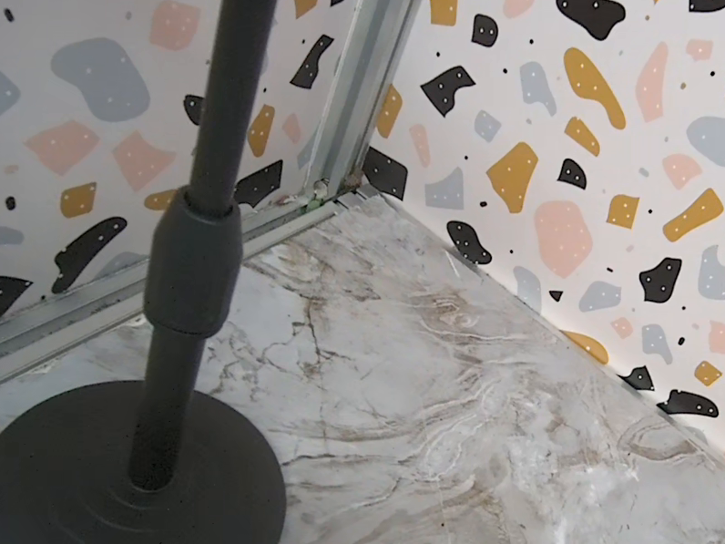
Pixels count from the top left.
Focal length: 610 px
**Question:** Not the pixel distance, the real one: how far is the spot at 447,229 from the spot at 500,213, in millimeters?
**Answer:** ~55 mm

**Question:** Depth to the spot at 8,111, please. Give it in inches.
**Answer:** ~13.9 in

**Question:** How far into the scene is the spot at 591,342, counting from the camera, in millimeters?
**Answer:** ~535 mm

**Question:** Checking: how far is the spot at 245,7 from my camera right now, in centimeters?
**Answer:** ~17.5 cm

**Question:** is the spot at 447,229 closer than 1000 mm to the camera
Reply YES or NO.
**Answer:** YES

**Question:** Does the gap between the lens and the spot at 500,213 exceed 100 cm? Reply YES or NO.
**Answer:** NO

